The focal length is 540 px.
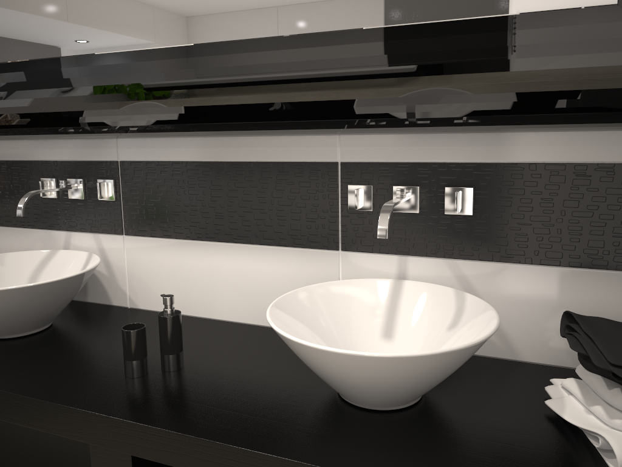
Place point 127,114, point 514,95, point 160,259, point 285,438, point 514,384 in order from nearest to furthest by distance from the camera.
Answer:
point 285,438 < point 514,95 < point 514,384 < point 127,114 < point 160,259

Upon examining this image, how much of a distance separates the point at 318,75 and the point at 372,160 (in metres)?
0.34

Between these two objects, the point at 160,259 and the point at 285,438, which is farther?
the point at 160,259

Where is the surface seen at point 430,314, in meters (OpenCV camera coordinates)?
(0.33, 0.27, 1.48)

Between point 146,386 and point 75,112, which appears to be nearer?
point 146,386

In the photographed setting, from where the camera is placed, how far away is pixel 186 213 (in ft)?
6.20

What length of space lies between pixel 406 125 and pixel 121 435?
103 cm

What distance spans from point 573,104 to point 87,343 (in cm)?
154

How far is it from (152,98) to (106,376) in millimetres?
801

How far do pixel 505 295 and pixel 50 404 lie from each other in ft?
4.02

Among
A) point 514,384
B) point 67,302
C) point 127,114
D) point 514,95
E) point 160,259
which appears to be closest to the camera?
point 514,95

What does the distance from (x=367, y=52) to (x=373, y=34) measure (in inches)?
1.7

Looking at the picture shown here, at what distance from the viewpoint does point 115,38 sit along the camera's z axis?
158cm

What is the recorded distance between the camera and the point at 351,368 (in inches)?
43.5

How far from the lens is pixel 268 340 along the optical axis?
5.60 ft

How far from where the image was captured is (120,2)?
155 centimetres

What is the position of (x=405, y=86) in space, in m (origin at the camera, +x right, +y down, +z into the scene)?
(0.23, -0.31, 1.31)

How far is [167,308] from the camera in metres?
1.48

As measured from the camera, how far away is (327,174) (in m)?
1.66

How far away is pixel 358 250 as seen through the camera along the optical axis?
1661mm

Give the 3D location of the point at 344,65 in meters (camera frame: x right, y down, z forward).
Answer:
(0.08, -0.37, 1.34)

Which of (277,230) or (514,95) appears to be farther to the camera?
(277,230)

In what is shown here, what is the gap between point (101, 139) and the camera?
199 centimetres
